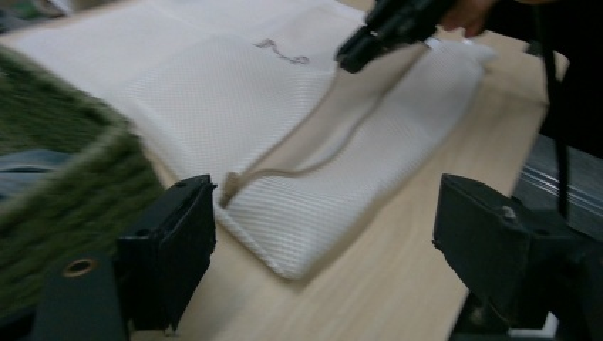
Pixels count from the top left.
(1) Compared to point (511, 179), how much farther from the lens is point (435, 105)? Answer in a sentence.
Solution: Point (435, 105) is 0.057 m farther back.
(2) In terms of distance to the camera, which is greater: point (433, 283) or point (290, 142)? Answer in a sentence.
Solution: It would be point (290, 142).
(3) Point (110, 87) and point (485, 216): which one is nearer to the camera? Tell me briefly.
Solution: Going with point (485, 216).
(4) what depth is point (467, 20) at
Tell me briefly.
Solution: Around 0.279 m.
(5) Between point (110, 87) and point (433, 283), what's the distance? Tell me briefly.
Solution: ~0.360 m
